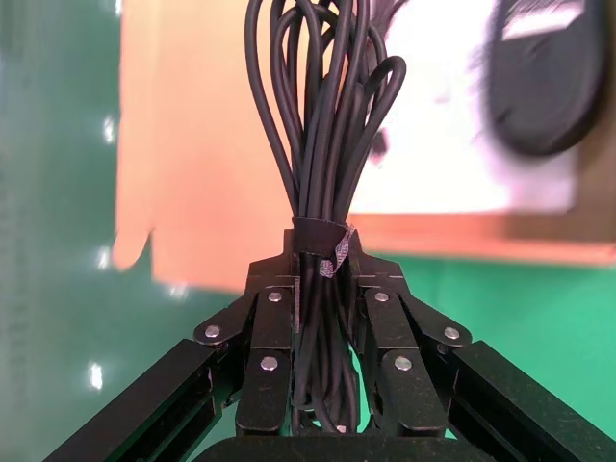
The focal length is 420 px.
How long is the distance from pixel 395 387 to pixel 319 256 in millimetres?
65

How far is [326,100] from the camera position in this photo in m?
0.135

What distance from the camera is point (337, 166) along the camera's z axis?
145 millimetres

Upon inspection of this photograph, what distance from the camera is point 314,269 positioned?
0.483ft

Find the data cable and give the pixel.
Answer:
[322, 126]

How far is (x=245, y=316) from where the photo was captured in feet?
0.376

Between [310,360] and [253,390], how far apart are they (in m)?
0.065

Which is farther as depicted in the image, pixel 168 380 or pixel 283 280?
pixel 283 280

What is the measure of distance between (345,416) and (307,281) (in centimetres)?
5.2

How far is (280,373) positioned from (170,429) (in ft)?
0.085

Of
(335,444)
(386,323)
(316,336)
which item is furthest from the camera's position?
(316,336)

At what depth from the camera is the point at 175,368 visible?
0.093m

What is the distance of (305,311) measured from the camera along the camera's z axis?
5.80 inches

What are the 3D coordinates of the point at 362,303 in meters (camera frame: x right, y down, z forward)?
(0.016, 0.022, 0.124)

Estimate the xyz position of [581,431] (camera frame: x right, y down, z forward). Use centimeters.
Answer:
(5.1, 3.8, 7.8)

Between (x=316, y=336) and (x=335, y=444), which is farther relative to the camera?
(x=316, y=336)

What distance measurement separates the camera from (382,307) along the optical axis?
0.116m

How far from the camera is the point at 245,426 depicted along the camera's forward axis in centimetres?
7.7
